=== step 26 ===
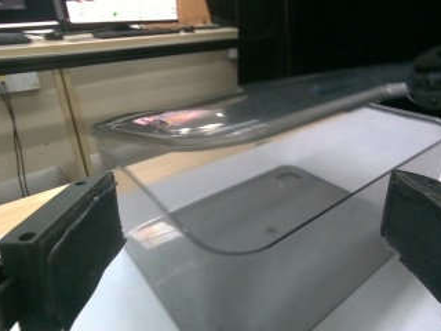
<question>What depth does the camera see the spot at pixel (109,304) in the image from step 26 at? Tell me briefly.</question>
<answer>Approximately 0.200 meters.</answer>
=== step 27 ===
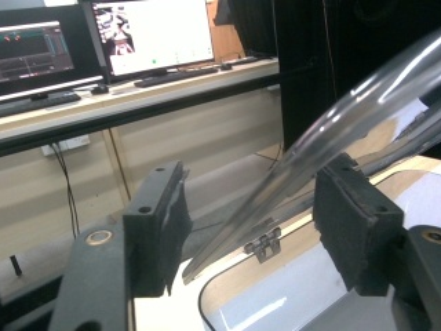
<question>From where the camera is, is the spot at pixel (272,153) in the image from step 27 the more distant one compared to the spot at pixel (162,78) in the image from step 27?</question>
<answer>yes</answer>
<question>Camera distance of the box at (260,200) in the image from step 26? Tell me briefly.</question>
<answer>Estimated at 0.306 meters.</answer>
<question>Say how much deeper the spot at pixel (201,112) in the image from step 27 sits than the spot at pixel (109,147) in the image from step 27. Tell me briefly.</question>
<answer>Estimated 0.221 meters.</answer>
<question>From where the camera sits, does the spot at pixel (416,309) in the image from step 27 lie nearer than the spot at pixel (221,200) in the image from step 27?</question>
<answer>yes</answer>
